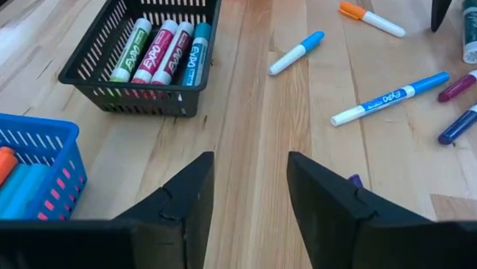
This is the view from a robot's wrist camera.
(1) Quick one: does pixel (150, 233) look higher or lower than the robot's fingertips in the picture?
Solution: lower
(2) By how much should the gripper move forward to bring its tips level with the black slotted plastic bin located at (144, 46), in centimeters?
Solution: 21.3 cm
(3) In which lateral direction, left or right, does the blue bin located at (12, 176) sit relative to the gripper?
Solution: left
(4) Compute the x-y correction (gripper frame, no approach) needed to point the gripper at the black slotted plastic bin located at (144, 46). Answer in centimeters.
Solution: left 10.1 cm, up 2.5 cm
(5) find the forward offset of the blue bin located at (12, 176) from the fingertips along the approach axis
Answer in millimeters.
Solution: 71 mm
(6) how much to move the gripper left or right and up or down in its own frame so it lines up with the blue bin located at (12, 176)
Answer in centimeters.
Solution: left 16.2 cm, down 4.9 cm
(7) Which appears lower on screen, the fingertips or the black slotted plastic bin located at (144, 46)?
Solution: the fingertips
